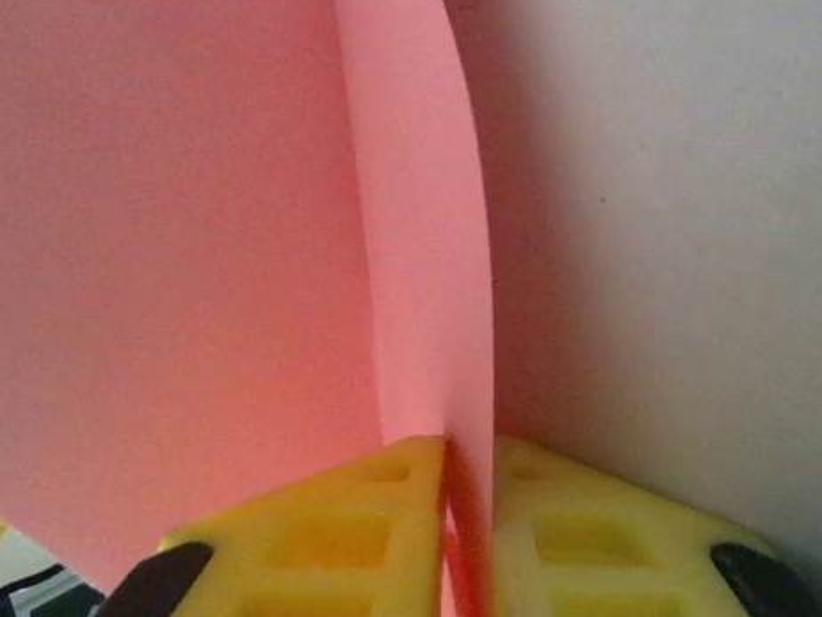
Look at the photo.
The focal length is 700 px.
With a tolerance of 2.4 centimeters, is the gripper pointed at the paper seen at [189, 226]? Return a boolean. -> false
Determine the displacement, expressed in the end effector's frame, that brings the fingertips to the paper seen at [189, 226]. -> left by 3.8 centimeters; up by 2.7 centimeters; forward by 1.8 centimeters
